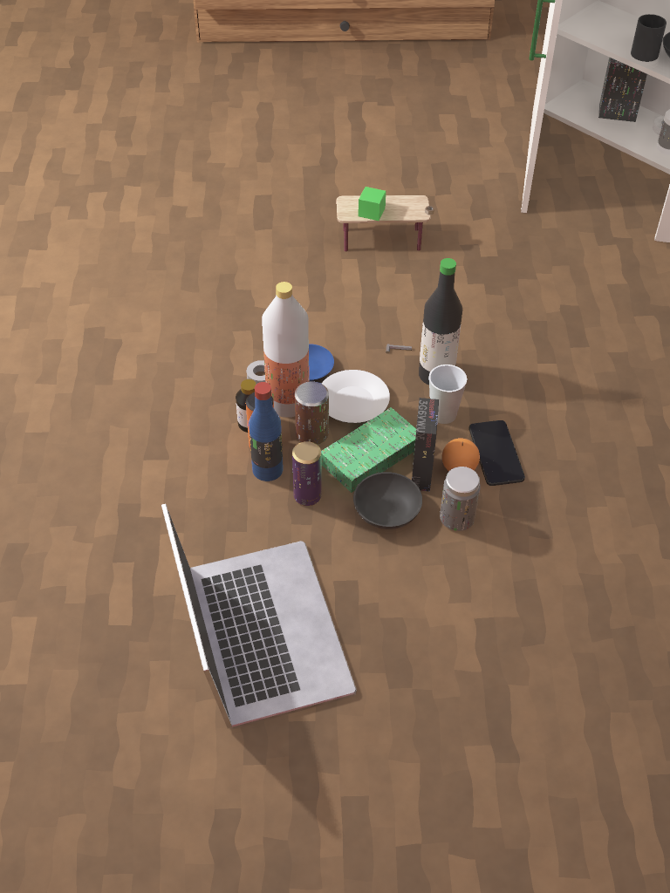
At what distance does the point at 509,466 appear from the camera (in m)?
2.208

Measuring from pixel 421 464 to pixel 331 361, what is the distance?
37.8 cm

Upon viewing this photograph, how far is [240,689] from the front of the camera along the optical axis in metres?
1.884

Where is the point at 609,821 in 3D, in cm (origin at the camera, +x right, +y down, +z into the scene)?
(42.6, 58.3, 175.5)

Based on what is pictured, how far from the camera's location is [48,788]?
5.851 ft

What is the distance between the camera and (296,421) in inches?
87.56

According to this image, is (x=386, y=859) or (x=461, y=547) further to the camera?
(x=461, y=547)

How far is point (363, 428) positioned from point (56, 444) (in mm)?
611

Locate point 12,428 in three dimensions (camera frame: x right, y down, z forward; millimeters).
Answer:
(-648, -36, 2274)

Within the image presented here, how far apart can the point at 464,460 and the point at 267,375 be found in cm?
42.3

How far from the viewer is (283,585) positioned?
2.020m

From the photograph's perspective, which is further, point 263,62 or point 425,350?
point 263,62

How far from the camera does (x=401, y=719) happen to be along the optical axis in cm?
186.5

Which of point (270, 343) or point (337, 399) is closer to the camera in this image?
point (270, 343)

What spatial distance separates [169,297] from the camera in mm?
2530

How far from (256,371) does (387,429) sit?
33.2 cm

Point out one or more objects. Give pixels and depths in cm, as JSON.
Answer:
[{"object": "can", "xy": [311, 412], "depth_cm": 217.2}, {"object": "cube", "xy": [372, 203], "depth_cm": 253.2}]

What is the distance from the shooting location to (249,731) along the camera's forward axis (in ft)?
6.068
